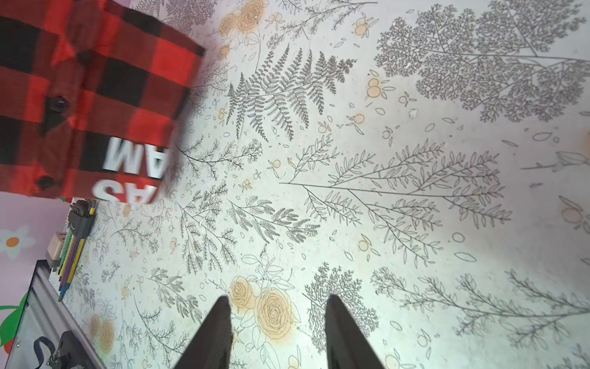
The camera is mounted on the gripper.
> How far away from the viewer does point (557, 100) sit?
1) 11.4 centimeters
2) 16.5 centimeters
2
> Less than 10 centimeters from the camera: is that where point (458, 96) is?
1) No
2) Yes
1
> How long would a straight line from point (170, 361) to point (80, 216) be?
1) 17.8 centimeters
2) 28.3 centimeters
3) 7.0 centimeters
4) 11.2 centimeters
2
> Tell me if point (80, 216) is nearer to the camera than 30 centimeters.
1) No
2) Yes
1
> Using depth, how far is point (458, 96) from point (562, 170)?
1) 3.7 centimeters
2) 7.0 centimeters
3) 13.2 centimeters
2
